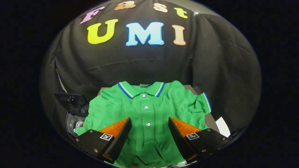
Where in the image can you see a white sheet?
(223, 127)

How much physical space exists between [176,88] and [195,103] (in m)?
0.087

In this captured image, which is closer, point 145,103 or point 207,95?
point 145,103

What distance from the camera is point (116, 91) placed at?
240 mm

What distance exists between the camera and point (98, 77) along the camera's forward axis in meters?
0.640

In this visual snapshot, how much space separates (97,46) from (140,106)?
729 millimetres

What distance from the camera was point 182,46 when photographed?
668 millimetres

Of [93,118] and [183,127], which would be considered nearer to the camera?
[183,127]

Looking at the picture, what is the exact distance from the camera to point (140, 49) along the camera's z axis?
61.7 centimetres

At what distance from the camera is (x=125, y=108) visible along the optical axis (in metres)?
0.194

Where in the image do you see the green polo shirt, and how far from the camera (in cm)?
(145, 109), 19.1 cm

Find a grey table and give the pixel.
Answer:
(212, 121)

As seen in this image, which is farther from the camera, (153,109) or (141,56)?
(141,56)

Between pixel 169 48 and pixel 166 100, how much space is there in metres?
0.663

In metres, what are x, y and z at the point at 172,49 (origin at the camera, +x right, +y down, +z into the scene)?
(0.220, -0.434, 0.669)

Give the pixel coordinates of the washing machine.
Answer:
[74, 111]

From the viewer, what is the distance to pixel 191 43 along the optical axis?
2.145 feet

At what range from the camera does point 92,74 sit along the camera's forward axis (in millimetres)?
595

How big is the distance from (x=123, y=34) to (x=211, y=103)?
1.222 meters

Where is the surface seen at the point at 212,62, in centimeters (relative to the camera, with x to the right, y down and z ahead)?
(63.0, -29.1, 55.5)

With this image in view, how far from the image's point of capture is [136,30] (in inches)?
19.30
